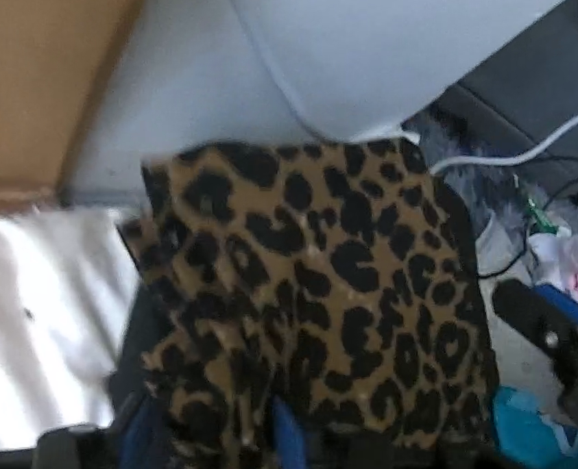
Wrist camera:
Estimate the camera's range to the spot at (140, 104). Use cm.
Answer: about 22.9 cm
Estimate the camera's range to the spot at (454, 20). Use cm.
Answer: about 24.3 cm
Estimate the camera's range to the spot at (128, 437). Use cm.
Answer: about 9.5 cm
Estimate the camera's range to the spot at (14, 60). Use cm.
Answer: about 14.4 cm
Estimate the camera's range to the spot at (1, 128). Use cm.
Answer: about 17.7 cm
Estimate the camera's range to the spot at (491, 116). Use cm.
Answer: about 55.8 cm
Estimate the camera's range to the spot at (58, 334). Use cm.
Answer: about 19.7 cm
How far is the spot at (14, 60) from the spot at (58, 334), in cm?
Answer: about 11.5 cm
